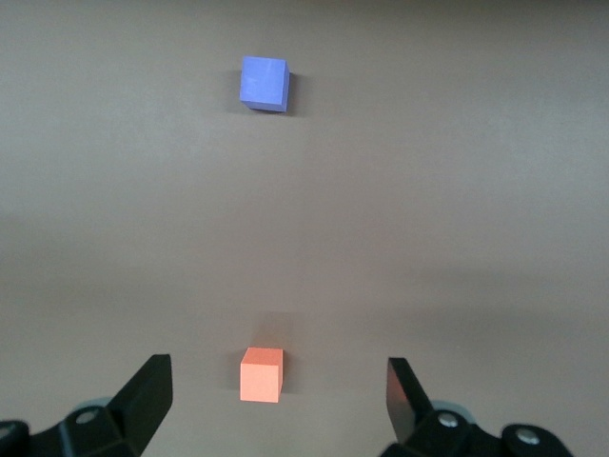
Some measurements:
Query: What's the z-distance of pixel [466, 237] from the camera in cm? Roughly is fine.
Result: Estimated at 58 cm.
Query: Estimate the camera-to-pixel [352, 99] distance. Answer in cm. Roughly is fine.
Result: Close to 56 cm.
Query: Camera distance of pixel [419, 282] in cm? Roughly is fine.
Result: The depth is 60 cm.
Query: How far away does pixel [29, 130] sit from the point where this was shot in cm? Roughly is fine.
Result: About 59 cm from the camera.
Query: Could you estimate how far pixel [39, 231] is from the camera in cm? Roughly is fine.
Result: I'd estimate 61 cm.
